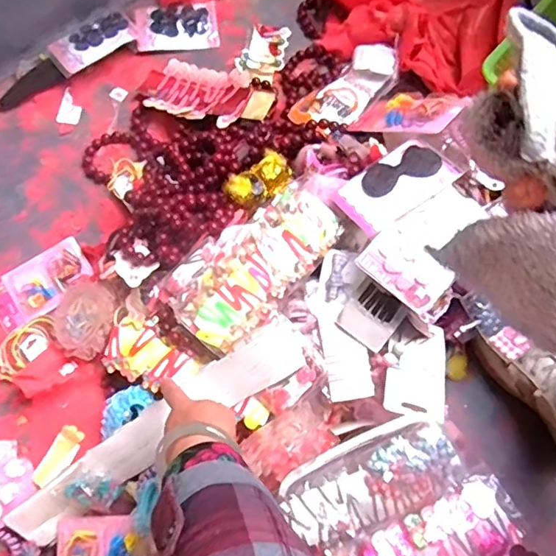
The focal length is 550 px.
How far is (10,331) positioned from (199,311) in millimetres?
278

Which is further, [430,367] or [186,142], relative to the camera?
[186,142]

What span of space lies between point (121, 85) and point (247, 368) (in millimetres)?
508

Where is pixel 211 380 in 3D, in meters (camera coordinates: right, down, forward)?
(-0.076, 0.117, 0.626)

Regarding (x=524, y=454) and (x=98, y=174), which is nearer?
(x=524, y=454)

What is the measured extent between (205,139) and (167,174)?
0.07m

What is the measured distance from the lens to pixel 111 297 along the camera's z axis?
705 millimetres

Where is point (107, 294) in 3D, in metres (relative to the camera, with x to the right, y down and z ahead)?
(-0.220, 0.022, 0.705)

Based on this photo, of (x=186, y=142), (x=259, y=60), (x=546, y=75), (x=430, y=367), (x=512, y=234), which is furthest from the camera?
(x=259, y=60)

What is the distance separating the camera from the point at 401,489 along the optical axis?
0.55 metres

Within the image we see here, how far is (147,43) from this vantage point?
85.4 cm

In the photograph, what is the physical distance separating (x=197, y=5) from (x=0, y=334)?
0.59 m

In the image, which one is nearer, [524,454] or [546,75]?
[546,75]

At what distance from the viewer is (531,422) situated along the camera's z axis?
2.261 feet

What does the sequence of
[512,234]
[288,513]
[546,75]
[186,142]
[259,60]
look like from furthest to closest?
1. [259,60]
2. [186,142]
3. [288,513]
4. [512,234]
5. [546,75]

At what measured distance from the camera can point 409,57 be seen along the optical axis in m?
0.80

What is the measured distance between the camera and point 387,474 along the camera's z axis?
0.55 meters

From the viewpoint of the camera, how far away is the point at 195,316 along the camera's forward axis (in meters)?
0.64

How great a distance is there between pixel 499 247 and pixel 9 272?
27.32 inches

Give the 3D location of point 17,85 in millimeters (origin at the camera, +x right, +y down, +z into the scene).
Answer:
(-398, -293, 838)

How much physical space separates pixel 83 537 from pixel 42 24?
712 millimetres

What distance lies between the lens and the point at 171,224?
684mm

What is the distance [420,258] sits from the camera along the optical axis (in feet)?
2.01
